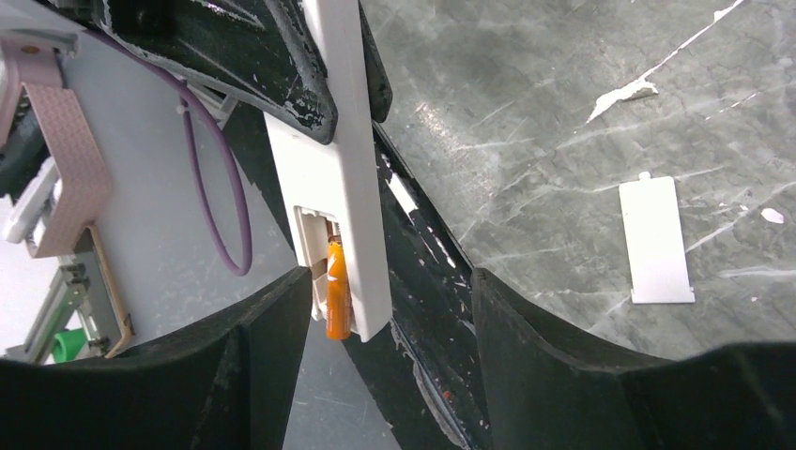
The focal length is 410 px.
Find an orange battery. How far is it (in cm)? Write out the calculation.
Location: (338, 297)
Opposite edges: (339, 237), (339, 339)
Apparent span = 339 - 237 = 102 px
Actual span ~ 4.3 cm
Distance from the camera = focal length * actual span / apparent span = 410 * 4.3 / 102 = 17.3 cm
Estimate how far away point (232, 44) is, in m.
0.125
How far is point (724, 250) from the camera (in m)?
0.186
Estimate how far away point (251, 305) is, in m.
0.105
